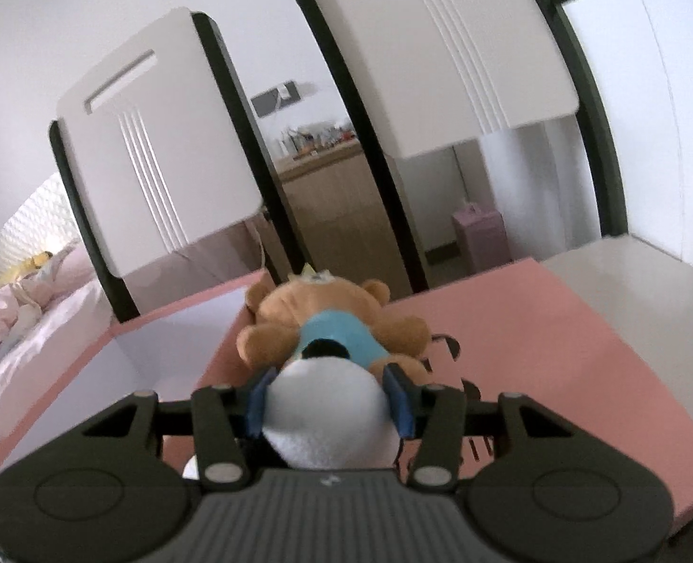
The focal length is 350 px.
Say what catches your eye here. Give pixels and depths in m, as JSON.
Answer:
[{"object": "small pink box", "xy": [480, 234], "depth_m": 1.044}, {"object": "blue shirt", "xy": [333, 319], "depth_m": 0.273}, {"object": "pink box lid", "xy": [551, 343], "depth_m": 0.248}, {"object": "wooden dresser", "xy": [328, 186], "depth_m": 0.881}]

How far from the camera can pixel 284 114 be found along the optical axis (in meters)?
1.196

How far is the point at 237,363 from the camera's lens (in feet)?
0.904

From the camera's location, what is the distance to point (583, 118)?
1.223 feet

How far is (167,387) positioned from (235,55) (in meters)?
1.205

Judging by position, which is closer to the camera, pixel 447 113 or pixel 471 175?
pixel 447 113

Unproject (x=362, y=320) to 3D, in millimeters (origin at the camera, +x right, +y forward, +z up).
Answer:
(14, 295, -33)

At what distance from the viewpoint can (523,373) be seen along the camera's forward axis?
234 mm

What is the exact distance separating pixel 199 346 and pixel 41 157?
1607 mm

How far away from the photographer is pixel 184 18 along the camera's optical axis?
34.9 cm

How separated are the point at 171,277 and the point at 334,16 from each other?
574mm

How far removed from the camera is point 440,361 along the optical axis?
28.4 cm

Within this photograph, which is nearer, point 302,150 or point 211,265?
point 211,265

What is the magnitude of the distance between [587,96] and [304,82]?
1.050 metres

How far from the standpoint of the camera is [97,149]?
1.359 ft

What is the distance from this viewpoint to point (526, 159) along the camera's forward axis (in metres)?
0.702

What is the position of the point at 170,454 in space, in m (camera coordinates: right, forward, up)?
(-0.100, 0.167, -0.100)
